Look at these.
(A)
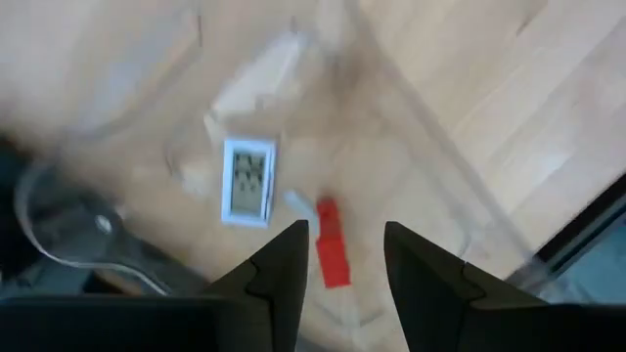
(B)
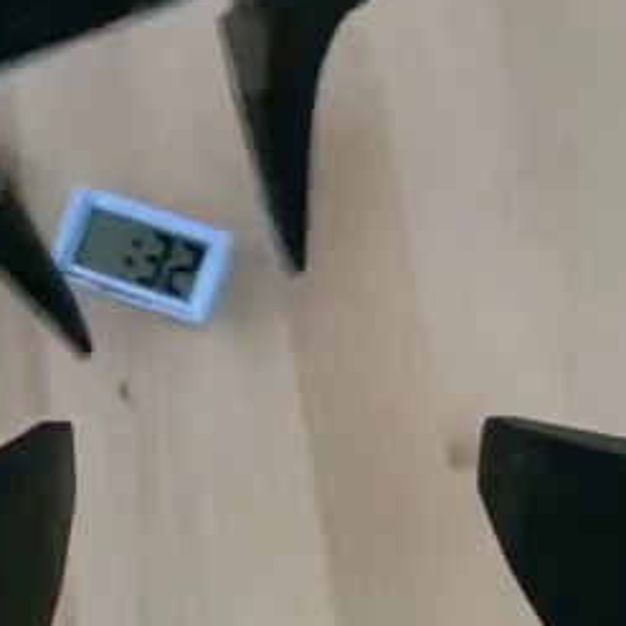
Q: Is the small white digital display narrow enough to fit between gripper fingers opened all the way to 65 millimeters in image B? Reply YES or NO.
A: YES
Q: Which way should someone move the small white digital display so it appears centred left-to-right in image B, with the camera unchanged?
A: right
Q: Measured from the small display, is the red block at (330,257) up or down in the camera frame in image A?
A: down
